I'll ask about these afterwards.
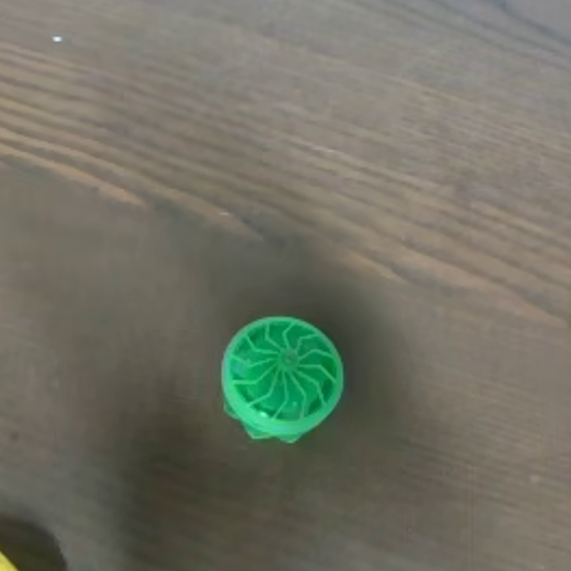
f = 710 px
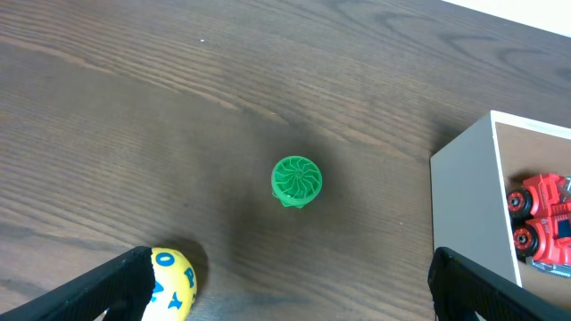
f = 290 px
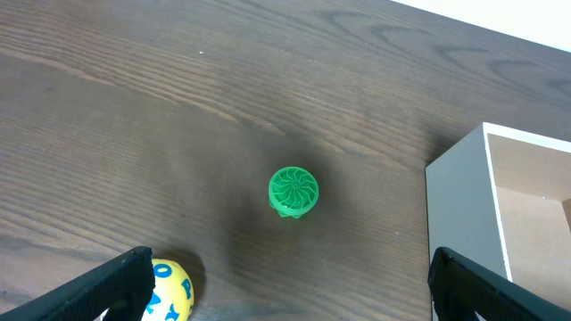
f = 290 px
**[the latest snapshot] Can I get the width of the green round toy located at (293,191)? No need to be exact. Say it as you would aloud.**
five centimetres

